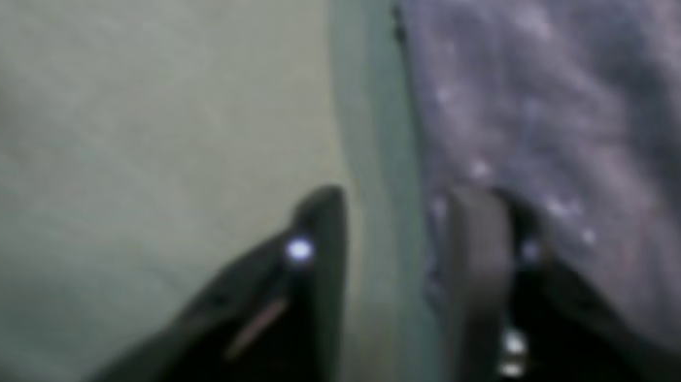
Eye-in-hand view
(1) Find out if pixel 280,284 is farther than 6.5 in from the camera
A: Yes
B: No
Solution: B: No
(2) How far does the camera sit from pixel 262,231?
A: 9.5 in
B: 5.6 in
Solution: B: 5.6 in
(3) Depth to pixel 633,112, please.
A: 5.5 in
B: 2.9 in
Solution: A: 5.5 in
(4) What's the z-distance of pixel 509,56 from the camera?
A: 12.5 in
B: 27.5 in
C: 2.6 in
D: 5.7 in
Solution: D: 5.7 in
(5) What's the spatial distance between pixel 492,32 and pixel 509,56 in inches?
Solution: 0.3 in
